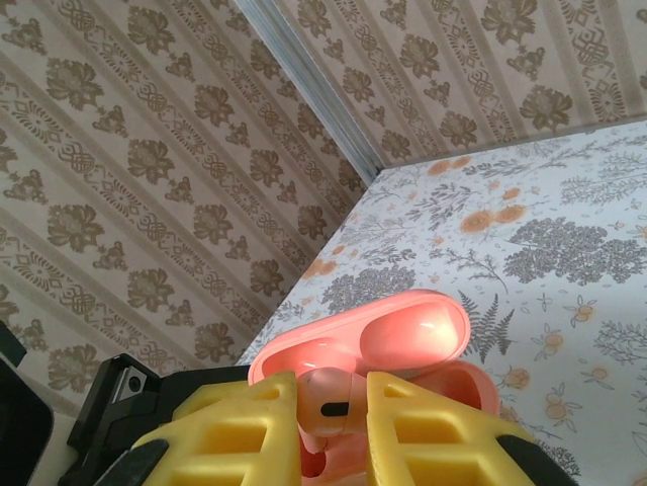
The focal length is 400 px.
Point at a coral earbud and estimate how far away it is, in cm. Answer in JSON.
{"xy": [331, 394], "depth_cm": 9.0}
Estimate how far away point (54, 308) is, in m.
0.525
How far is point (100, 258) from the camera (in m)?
0.557
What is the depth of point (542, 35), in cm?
47.7
